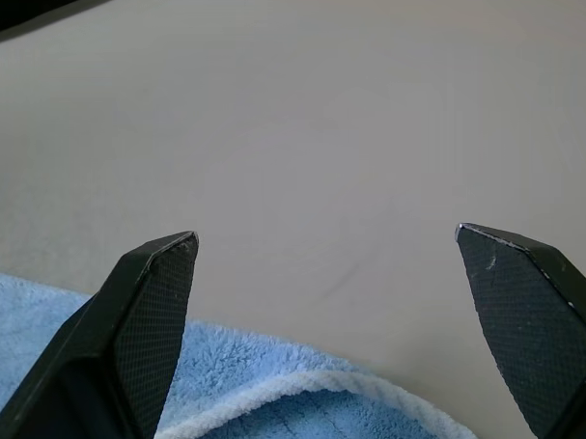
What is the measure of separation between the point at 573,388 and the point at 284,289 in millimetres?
123

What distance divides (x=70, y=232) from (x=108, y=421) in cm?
19.5

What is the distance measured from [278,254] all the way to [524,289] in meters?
0.126

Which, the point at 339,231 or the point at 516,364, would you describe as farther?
the point at 339,231

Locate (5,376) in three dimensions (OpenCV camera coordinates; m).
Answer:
(-0.122, 0.067, 0.160)

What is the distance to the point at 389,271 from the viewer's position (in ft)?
0.555

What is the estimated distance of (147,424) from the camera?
0.068m

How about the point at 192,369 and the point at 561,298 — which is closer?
the point at 561,298

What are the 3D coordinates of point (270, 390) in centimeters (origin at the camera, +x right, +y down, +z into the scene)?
(-0.7, 5.8, 12.9)

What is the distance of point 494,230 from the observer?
9.2cm

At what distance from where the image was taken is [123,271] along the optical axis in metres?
0.071

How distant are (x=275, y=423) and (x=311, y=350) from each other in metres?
0.028

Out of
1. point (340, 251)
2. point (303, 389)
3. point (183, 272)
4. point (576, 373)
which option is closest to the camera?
point (576, 373)

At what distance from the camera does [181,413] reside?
0.415ft

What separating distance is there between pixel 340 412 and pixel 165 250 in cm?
8.9

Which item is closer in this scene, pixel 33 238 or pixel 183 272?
pixel 183 272

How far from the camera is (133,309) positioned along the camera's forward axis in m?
0.064

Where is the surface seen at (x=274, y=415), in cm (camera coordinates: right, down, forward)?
(-0.6, 6.8, 13.2)

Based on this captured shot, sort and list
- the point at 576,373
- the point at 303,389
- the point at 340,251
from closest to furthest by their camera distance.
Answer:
the point at 576,373 < the point at 303,389 < the point at 340,251

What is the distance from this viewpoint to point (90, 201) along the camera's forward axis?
0.241 m

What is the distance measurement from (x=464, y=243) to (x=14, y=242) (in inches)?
9.69

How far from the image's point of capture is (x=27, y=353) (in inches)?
6.46

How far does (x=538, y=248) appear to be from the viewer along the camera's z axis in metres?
0.075
